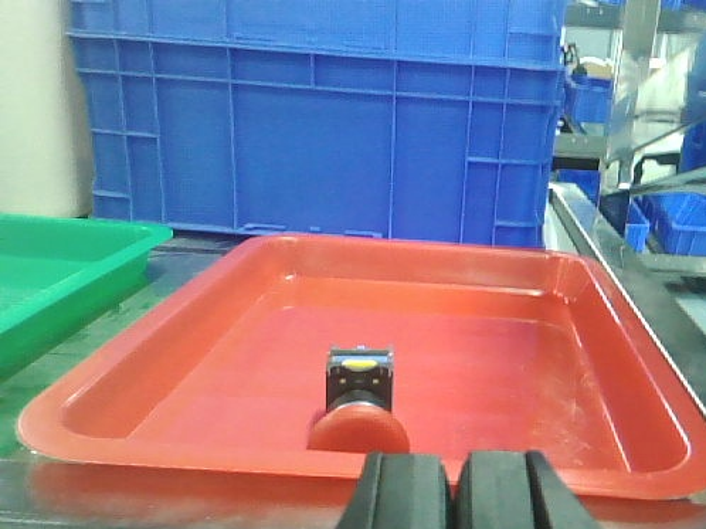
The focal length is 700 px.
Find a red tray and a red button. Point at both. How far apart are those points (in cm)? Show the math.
Red tray: at (468, 356), depth ≈ 41.8 cm
Red button: at (362, 410), depth ≈ 26.8 cm
Gap in the image plane ≈ 4.6 cm
Depth gap = 41.8 − 26.8 = 15.0 cm
Straight-line distance = √(gap in the image plane² + depth gap²) = √(4.6² + 15.0²) = 15.7 cm
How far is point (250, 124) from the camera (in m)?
0.60
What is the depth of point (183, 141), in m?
0.61
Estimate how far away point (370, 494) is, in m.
0.10
